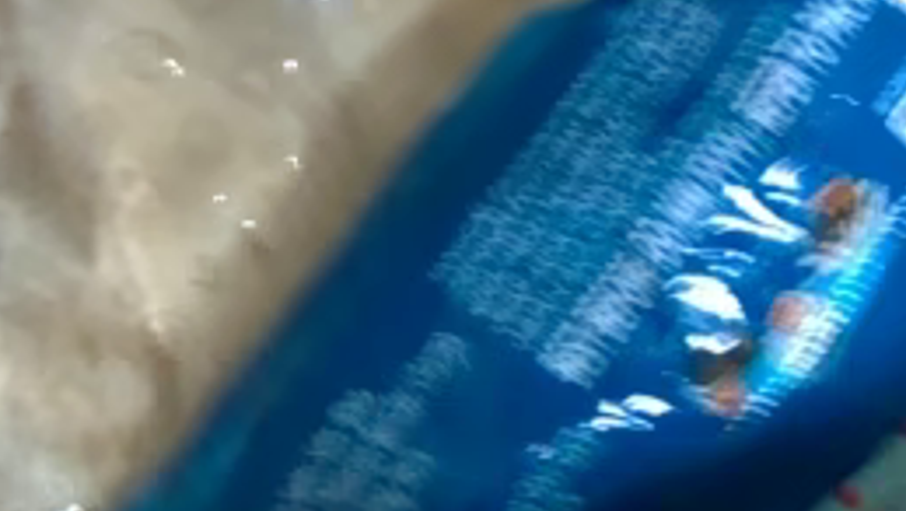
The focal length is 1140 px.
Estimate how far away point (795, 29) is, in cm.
8.0
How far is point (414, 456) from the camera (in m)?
0.08
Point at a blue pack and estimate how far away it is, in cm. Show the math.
Pixel: (624, 323)
Edge pixels: (407, 159), (813, 503)
Span in pixels = sqrt((813 - 407)^2 + (503 - 159)^2) = 532 px
Actual span ≈ 3.9 cm
Distance = focal length * actual span / span in pixels = 1140 * 3.9 / 532 = 8.4 cm
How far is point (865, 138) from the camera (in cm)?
8.1
